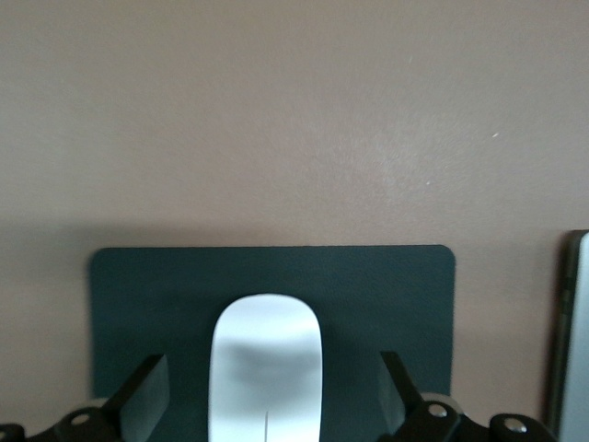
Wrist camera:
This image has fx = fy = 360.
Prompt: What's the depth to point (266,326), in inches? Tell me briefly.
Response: That's 7.4 in.

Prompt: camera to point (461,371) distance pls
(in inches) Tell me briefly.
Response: The camera is 8.4 in from point (461,371).

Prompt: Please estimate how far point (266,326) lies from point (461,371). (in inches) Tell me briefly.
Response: Best guess: 4.8 in.

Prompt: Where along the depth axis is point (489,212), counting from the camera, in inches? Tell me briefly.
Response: Roughly 8.1 in.

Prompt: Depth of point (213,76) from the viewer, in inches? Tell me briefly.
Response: That's 7.3 in.

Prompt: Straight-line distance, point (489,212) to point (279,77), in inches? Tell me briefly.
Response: It's about 5.5 in.

